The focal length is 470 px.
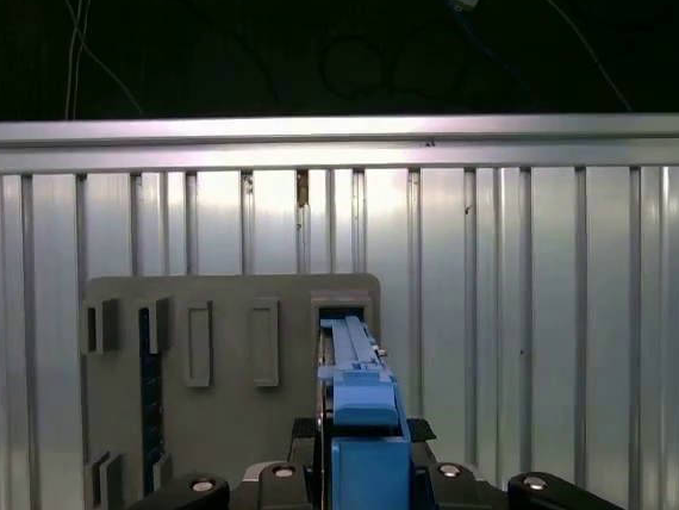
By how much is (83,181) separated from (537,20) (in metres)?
1.201

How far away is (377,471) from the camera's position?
12.3 cm

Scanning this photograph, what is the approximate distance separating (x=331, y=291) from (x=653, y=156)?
0.826 ft

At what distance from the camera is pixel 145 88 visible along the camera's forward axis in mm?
1165

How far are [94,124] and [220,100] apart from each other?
89.1 cm

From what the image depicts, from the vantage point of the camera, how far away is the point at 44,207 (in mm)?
336

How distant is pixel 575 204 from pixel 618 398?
0.478ft

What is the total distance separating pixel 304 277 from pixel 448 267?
10.4cm

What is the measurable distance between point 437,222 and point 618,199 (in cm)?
13.3

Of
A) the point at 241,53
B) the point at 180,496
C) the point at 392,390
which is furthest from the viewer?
the point at 241,53

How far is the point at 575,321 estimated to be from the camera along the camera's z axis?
346mm

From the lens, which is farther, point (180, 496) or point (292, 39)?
point (292, 39)

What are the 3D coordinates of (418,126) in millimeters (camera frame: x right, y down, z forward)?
(56, -91, 340)

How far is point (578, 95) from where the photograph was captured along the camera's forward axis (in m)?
1.189

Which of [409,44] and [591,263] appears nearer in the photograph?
[591,263]

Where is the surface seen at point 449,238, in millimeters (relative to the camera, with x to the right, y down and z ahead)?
(79, -12, 343)

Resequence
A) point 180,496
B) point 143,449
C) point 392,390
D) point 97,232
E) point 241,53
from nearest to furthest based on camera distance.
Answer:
1. point 180,496
2. point 392,390
3. point 143,449
4. point 97,232
5. point 241,53

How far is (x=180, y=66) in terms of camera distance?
116.3 centimetres

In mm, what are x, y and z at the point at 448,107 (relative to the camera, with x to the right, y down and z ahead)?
(270, -365, 1180)

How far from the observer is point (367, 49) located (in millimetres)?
1168

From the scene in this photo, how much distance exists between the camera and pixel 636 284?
34.7cm

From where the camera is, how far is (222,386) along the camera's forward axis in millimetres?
330

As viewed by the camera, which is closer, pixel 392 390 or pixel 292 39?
pixel 392 390
